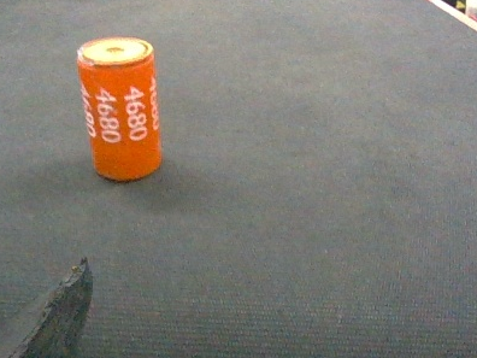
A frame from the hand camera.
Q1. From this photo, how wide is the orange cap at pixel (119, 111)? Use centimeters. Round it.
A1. 5

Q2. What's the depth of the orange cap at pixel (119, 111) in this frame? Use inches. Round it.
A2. 12

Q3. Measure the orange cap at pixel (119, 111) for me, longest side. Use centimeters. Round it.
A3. 9

